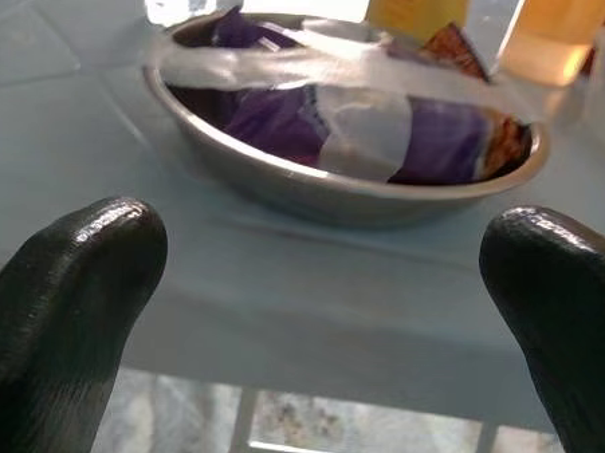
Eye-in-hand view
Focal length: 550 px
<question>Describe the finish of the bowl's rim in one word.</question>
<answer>Shiny</answer>
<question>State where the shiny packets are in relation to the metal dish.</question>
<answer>The packets are inside the metal dish.</answer>
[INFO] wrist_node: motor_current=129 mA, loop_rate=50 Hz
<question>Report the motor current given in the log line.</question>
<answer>129 mA</answer>
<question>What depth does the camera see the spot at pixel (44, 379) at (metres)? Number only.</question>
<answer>0.060</answer>
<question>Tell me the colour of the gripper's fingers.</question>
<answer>The gripper's fingers are black.</answer>
